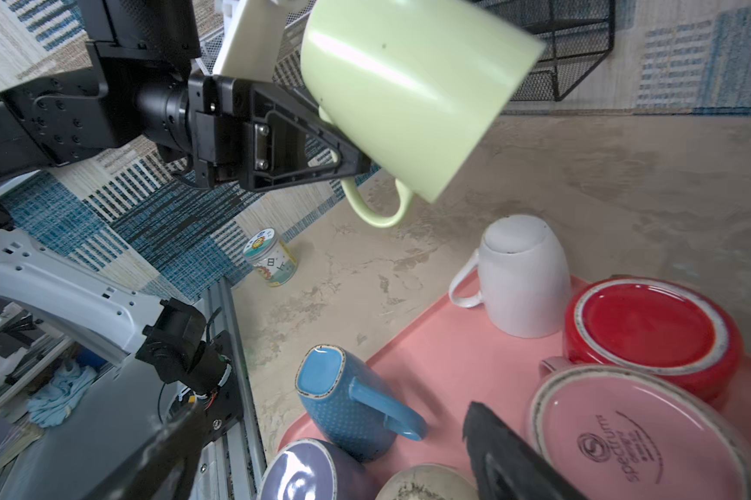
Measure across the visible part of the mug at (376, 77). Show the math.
Physical span ~ 10.1 cm
Edge pixels: (306, 27), (475, 147)
Apparent span = sqrt((475 - 306)**2 + (147 - 27)**2) = 207 px
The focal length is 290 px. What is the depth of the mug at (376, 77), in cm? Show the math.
Distance = focal length * physical span / apparent span = 290 * 10.1 / 207 = 14.1 cm
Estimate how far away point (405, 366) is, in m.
0.347
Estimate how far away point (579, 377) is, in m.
0.164
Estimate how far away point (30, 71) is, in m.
0.492
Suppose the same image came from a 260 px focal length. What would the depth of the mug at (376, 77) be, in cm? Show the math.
Distance = focal length * physical span / apparent span = 260 * 10.1 / 207 = 12.7 cm
